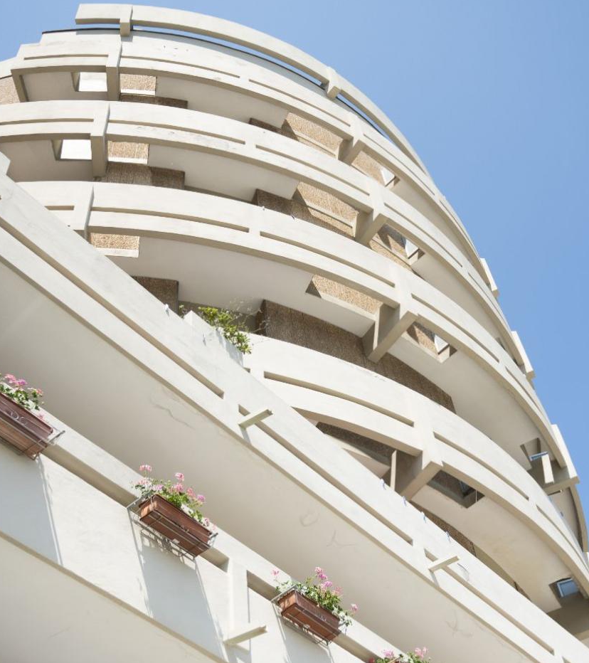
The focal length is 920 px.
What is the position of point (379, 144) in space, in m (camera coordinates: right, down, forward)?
(2.20, -4.85, 23.64)

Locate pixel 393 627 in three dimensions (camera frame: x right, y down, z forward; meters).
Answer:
(1.31, 3.94, 12.20)

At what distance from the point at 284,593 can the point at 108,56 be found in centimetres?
1455

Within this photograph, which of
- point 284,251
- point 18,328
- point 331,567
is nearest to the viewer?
point 18,328

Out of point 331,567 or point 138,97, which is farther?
point 138,97

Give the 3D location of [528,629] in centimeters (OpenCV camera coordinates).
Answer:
(336, 428, 1317)

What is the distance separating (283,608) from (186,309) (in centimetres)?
827

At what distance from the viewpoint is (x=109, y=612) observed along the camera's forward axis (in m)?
7.47

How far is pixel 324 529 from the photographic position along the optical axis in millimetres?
11224

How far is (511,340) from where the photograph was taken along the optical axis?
2338 cm

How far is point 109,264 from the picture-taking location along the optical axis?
10.5 m

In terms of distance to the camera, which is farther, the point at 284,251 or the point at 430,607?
the point at 284,251

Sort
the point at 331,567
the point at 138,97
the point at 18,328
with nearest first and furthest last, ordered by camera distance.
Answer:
1. the point at 18,328
2. the point at 331,567
3. the point at 138,97

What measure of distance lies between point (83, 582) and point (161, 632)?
934 millimetres

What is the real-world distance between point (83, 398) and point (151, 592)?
3125mm

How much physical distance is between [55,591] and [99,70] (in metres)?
15.1

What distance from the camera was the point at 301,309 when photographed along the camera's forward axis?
1704 cm

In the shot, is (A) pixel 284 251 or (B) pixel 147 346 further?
(A) pixel 284 251

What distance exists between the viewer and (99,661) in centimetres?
781

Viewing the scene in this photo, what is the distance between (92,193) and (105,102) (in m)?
3.63

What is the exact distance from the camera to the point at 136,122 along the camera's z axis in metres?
18.3

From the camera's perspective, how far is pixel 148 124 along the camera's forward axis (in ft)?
60.4

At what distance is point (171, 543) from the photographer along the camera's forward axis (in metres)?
8.23
